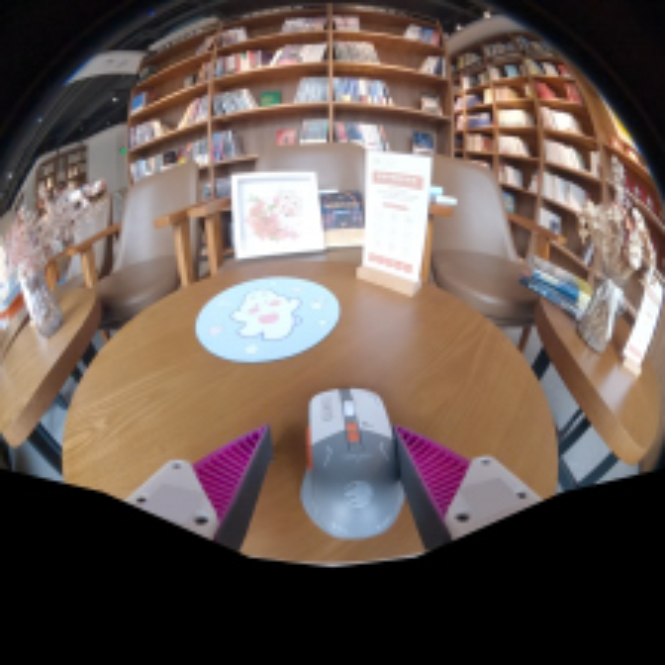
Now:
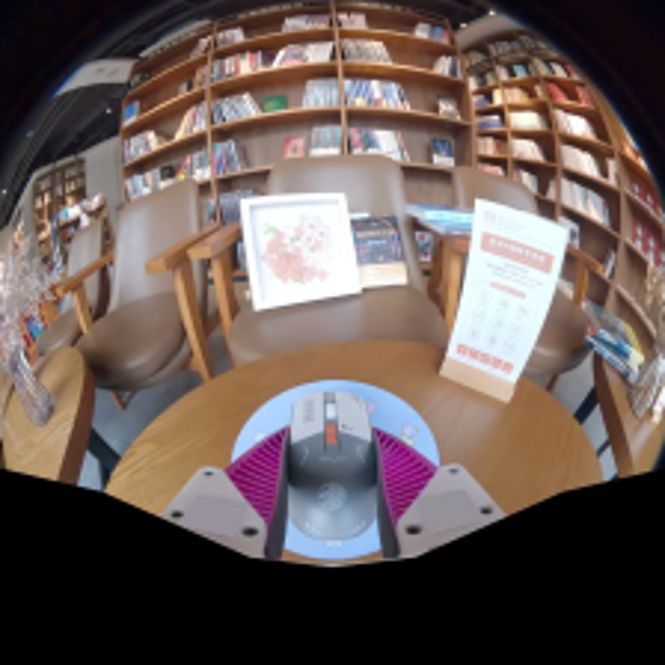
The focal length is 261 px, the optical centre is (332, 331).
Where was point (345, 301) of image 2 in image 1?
[311, 255]
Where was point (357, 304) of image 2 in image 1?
[321, 258]
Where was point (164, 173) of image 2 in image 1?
[167, 159]
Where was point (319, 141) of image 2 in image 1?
[308, 132]
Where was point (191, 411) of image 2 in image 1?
[178, 297]
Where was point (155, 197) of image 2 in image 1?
[159, 177]
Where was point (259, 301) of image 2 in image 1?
[241, 252]
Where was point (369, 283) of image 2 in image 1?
[333, 244]
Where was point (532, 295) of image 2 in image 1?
[412, 206]
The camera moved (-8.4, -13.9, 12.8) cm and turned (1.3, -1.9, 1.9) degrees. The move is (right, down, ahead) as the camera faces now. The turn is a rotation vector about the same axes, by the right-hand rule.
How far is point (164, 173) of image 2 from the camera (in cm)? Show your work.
In image 1: (167, 159)
Lens distortion: too large to triangulate
Depth ≈ 134.2 cm
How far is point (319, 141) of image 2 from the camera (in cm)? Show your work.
In image 1: (308, 132)
Lens distortion: too large to triangulate
Depth ≈ 130.1 cm
